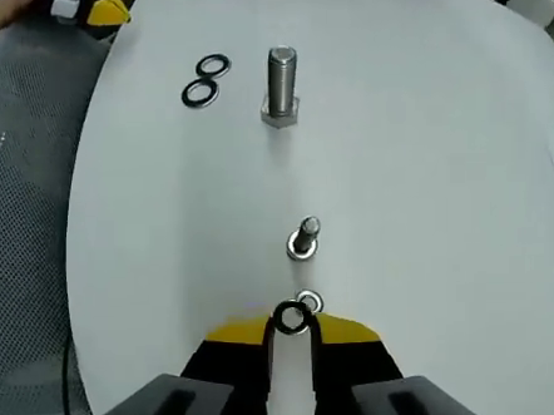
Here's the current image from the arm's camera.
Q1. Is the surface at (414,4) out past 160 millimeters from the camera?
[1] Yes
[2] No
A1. 1

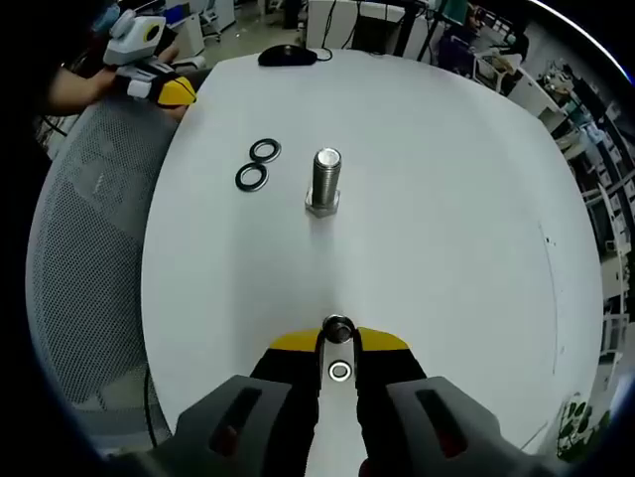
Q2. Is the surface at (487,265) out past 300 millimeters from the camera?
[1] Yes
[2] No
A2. 2

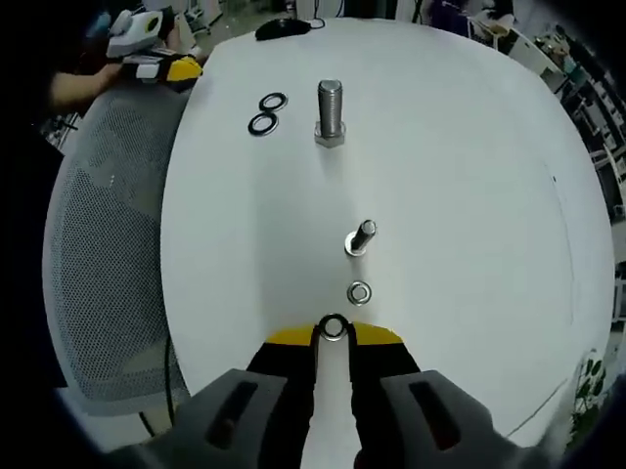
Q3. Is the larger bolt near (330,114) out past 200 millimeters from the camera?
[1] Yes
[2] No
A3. 2

